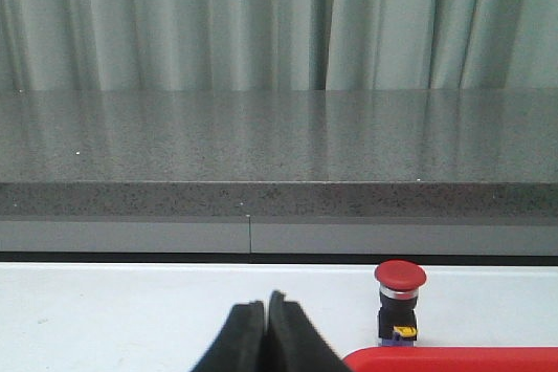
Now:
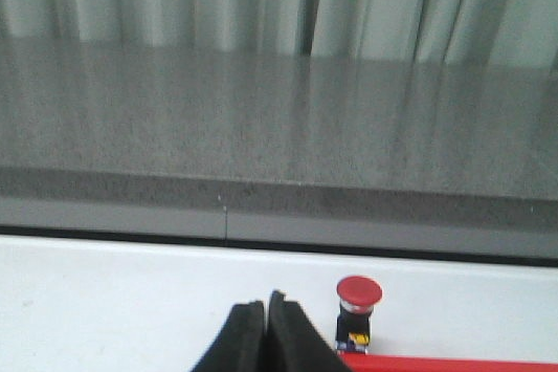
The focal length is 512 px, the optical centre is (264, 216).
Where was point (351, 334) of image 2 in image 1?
[396, 327]
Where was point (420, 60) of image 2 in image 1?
[435, 87]
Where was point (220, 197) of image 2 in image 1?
[242, 203]
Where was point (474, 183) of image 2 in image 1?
[512, 174]
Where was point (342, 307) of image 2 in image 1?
[383, 295]
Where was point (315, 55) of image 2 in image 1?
[330, 89]
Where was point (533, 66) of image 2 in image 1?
[552, 84]
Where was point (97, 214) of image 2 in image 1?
[116, 231]
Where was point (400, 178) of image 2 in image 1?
[431, 174]
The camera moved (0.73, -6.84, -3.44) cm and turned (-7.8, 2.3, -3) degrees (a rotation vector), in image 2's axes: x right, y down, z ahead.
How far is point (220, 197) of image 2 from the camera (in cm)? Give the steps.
In image 1: (242, 203)
Lens distortion: small
With the camera's turn undone = (242, 203) rotated by (7.8, -2.3, 3) degrees = (223, 131)
Disparity in y = 131 - 197 = -66 px
Pixels from centre = 131 - 216 = -85 px
Depth = (focal length · move down - pixels from centre · move ahead) / disparity = (512 · (-6.84) - (-85) · (-3.44)) / (-66) = (-3502.08 - 292.4) / (-66) = -3794.48 / (-66) = 57.5 cm
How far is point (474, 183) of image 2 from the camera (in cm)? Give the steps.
In image 1: (512, 174)
Lens distortion: small
With the camera's turn undone = (512, 174) rotated by (7.8, -2.3, 3) degrees = (495, 117)
Disparity in y = 117 - 183 = -66 px
Pixels from centre = 117 - 216 = -99 px
Depth = (focal length · move down - pixels from centre · move ahead) / disparity = (512 · (-6.84) - (-99) · (-3.44)) / (-66) = (-3502.08 - 340.56) / (-66) = -3842.64 / (-66) = 58.2 cm
